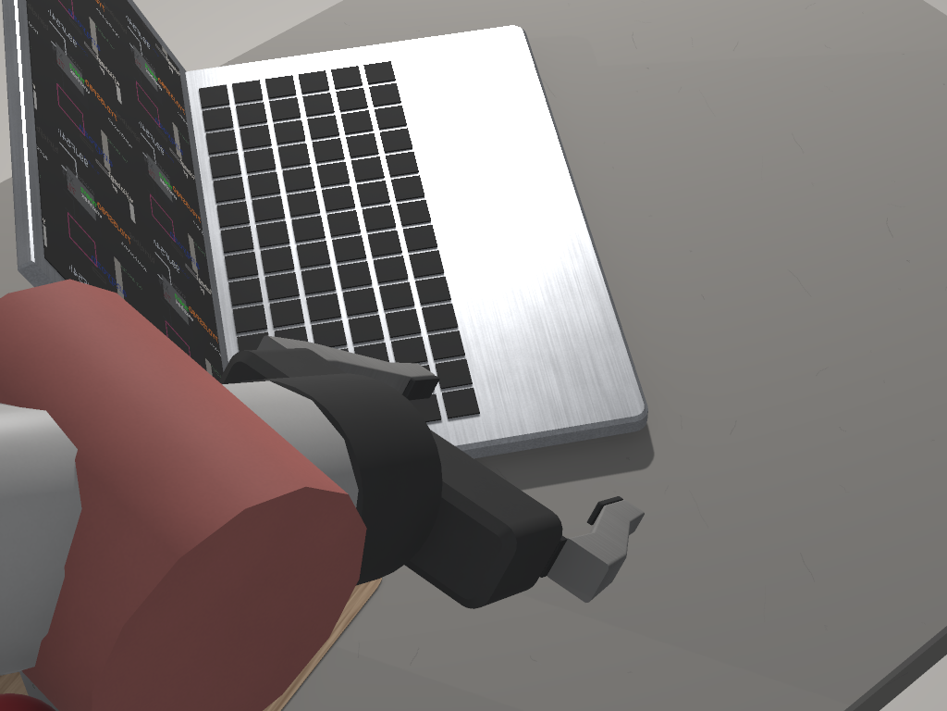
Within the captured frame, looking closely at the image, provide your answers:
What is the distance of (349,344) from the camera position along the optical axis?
3.189ft

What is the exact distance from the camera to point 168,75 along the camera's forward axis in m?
1.070

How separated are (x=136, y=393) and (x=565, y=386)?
0.506m

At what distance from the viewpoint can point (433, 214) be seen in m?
1.030

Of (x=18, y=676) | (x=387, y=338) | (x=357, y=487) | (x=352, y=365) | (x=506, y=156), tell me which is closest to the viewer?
(x=357, y=487)

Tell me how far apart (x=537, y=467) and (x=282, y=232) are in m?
0.198

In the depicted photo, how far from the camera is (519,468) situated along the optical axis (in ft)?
3.071

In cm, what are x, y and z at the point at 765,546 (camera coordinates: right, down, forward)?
(13.7, 9.0, 90.4)

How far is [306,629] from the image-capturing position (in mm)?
492

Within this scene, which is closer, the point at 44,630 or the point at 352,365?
the point at 44,630

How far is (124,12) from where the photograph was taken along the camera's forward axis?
103.8 cm

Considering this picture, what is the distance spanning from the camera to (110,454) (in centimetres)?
44.9

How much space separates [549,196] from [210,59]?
1555mm

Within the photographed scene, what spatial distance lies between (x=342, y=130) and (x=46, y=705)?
394 millimetres

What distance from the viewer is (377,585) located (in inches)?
35.16

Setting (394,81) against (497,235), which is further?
(394,81)

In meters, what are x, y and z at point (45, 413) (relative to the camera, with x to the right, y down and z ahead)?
(-0.101, 0.014, 0.457)

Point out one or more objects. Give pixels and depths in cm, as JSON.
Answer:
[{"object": "laptop", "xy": [325, 212], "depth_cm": 103.2}]
